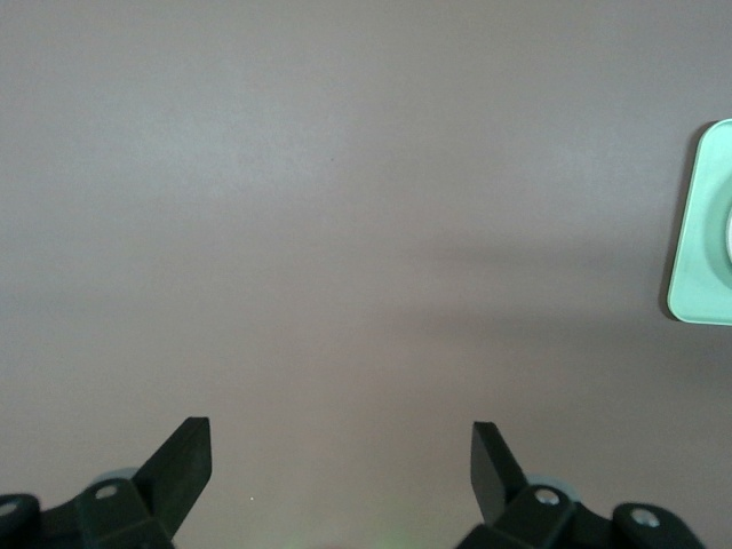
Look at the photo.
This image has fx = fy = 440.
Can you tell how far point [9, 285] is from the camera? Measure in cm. 61.0
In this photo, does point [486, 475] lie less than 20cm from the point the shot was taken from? yes
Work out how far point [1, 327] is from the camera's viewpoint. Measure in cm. 62.1
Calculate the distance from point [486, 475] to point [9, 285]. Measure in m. 0.719
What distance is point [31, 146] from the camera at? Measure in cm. 57.5
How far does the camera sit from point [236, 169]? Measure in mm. 579
